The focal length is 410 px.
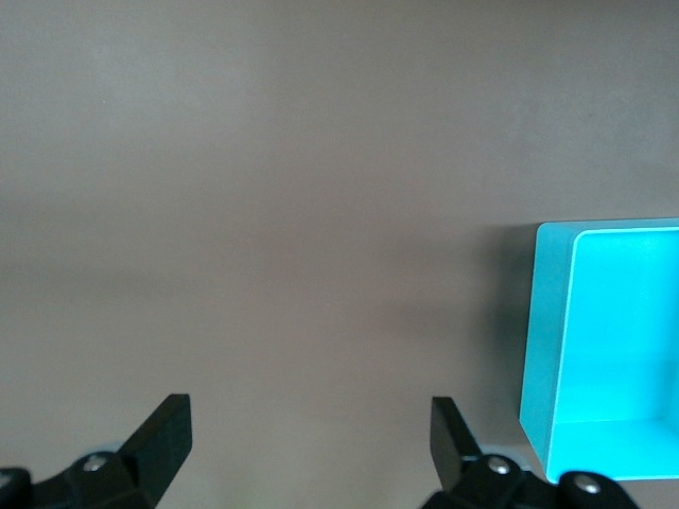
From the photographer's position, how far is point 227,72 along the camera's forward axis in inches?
18.56

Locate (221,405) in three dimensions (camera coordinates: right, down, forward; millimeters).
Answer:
(-173, 213, 582)

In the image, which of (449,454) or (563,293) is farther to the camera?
(563,293)

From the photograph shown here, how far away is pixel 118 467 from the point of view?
0.11 metres

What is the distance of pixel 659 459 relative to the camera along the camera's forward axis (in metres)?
0.53

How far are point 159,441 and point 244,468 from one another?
0.56 meters

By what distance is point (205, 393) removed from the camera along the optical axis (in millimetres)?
577

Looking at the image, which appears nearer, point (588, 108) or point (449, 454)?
point (449, 454)

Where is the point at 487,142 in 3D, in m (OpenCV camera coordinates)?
(0.177, -0.139, 0.499)

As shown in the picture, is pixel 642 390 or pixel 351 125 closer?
pixel 351 125

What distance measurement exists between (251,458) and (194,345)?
0.651ft

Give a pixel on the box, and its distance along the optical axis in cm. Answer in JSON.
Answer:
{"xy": [594, 339], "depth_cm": 56.8}

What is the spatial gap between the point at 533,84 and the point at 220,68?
0.37m

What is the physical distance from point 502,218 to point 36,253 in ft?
1.96

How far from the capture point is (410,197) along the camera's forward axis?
1.685 feet

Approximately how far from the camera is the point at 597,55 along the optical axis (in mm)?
476

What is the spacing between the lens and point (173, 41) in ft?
1.51

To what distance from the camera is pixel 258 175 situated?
0.50 meters
